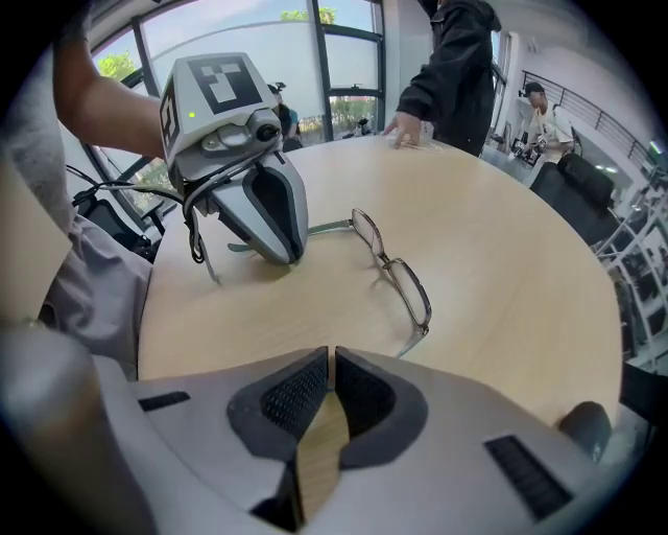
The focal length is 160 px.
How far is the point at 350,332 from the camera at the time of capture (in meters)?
0.12

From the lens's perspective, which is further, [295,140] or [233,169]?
[295,140]

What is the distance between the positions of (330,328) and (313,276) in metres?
0.05

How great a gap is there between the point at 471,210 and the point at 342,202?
0.705ft

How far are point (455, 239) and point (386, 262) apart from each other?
0.11 meters

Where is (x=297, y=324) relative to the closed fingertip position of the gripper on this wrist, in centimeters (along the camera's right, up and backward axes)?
(-2.2, 0.7, -2.3)

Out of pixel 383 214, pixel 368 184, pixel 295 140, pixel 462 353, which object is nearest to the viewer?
pixel 462 353

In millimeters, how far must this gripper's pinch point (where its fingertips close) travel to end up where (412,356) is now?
71

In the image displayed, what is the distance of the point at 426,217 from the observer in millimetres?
194

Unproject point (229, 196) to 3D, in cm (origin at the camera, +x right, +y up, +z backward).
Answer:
(-8.1, 5.8, -10.6)

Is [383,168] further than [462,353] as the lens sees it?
Yes

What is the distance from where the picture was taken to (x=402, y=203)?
21.7cm

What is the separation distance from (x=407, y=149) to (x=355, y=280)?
0.49 meters

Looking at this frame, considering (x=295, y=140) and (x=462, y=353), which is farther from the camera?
(x=295, y=140)

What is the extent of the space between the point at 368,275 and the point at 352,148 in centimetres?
43.8

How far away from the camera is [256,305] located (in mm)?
143

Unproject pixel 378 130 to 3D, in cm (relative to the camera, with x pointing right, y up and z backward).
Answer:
(70.8, 212.6, -187.9)

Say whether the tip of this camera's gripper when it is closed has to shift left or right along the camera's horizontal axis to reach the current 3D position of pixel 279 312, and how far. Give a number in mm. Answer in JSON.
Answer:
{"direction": "left", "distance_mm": 40}

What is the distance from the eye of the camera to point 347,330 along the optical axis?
0.403ft

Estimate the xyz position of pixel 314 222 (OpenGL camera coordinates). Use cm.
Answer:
(-2.3, 6.5, -20.6)

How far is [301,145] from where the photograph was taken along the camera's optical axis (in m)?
1.21

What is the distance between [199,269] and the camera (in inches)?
7.09

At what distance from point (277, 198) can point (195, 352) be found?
0.18 meters

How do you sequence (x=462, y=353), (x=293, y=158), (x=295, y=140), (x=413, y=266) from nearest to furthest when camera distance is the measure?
(x=462, y=353) → (x=413, y=266) → (x=293, y=158) → (x=295, y=140)

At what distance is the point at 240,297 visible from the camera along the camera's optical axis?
149 mm

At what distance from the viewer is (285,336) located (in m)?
0.12
